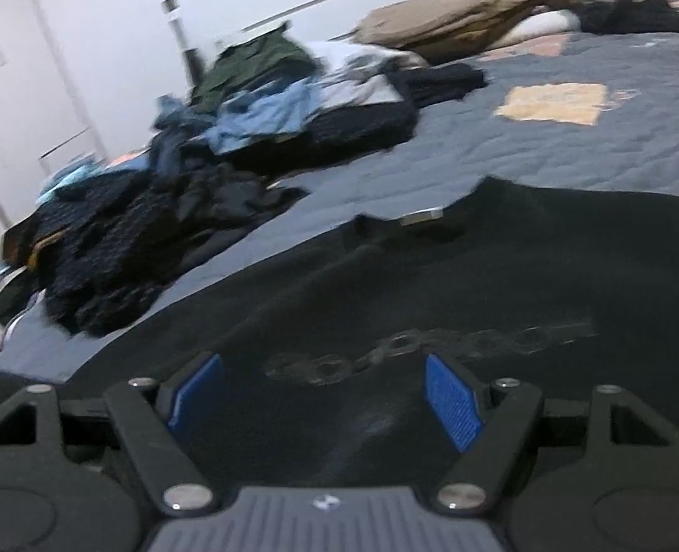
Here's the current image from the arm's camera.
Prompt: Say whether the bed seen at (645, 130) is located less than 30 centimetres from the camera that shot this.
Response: No.

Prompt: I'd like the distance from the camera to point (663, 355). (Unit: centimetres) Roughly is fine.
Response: Looks like 23 centimetres.

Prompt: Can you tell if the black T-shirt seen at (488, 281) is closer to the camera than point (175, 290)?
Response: Yes.

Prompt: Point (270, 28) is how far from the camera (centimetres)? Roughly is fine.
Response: Depth: 168 centimetres.

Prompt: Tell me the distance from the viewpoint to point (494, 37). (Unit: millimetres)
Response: About 1184 millimetres from the camera.

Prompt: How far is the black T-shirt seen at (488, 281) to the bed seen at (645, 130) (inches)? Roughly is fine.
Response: My estimate is 15 inches.

